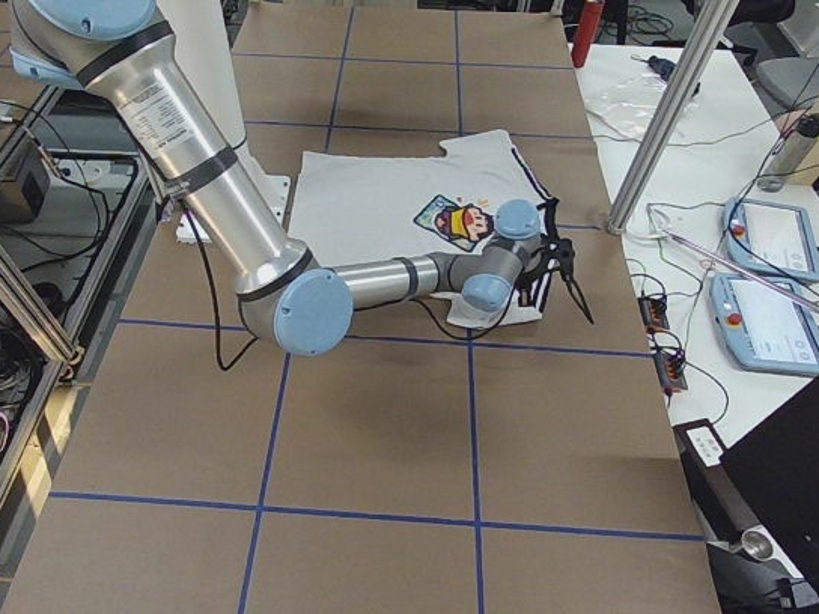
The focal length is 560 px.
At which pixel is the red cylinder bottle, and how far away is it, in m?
(589, 24), 1.997 m
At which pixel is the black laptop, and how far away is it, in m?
(773, 504), 0.927 m
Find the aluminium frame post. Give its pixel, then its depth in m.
(670, 112), 1.154 m
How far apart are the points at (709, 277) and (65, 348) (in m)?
2.176
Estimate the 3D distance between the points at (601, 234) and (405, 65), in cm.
97.3
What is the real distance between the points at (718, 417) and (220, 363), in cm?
111.2
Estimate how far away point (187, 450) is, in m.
1.090
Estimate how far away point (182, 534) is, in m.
0.998
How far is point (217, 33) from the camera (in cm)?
108.7
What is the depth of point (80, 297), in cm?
227.5
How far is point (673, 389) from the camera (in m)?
1.277
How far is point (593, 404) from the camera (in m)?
1.153
